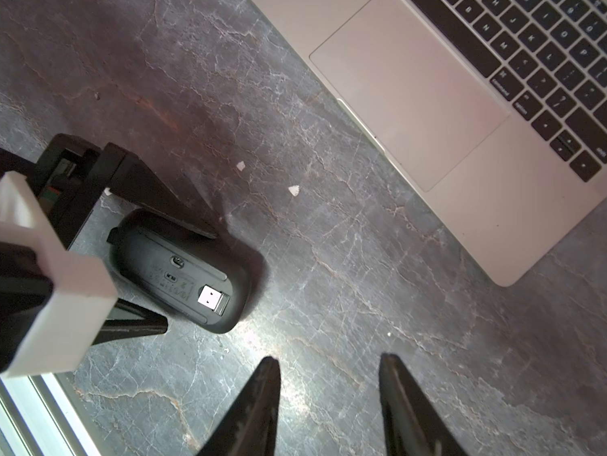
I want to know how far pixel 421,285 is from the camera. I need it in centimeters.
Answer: 20.2 centimeters
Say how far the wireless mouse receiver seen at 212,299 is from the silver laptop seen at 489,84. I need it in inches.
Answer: 9.9 inches
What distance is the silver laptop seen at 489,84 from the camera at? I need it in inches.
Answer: 7.5 inches
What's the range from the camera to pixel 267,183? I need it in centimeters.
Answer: 22.4 centimeters
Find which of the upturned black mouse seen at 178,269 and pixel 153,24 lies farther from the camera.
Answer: pixel 153,24
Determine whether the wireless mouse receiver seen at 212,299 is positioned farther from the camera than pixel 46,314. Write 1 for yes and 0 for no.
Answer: 1
